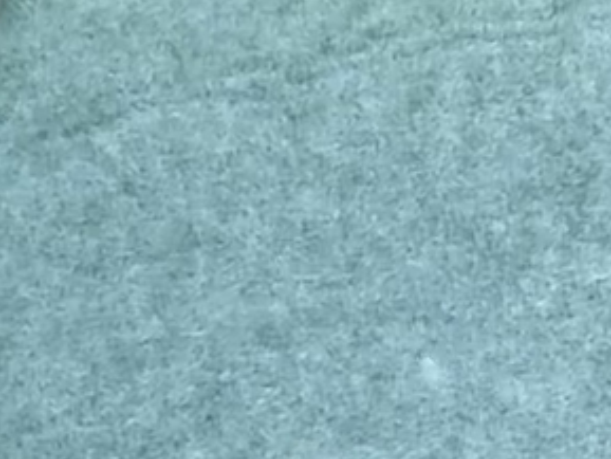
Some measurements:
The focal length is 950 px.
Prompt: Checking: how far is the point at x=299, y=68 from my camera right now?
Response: Roughly 30.8 cm.

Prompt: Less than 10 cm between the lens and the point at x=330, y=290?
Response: No.

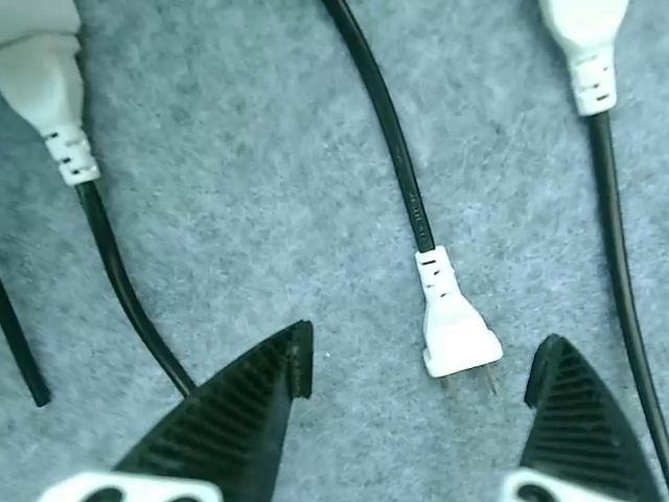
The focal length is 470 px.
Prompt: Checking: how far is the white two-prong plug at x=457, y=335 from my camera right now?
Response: Roughly 14.8 cm.

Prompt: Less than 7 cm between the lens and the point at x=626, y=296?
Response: No.

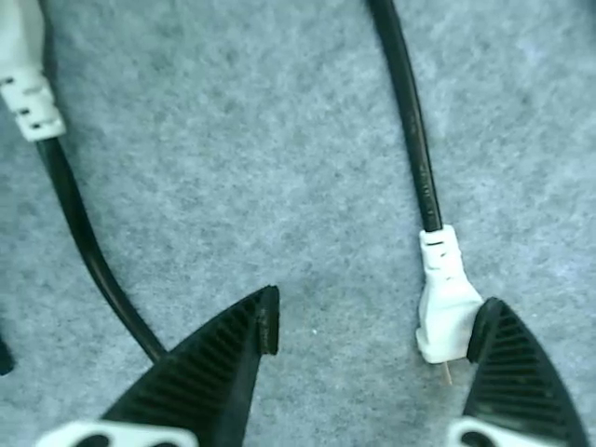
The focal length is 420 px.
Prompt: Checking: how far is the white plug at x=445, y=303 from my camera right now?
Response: Roughly 12.3 cm.

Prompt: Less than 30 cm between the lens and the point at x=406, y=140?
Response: Yes.

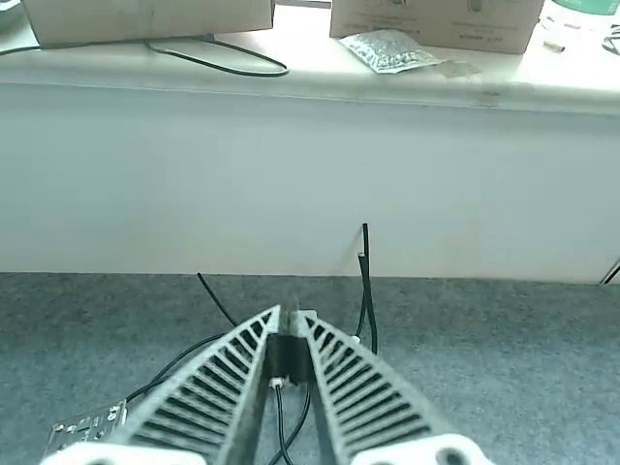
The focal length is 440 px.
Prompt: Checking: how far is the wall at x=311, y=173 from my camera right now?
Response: Roughly 44.9 cm.

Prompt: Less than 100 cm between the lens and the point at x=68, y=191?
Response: Yes.

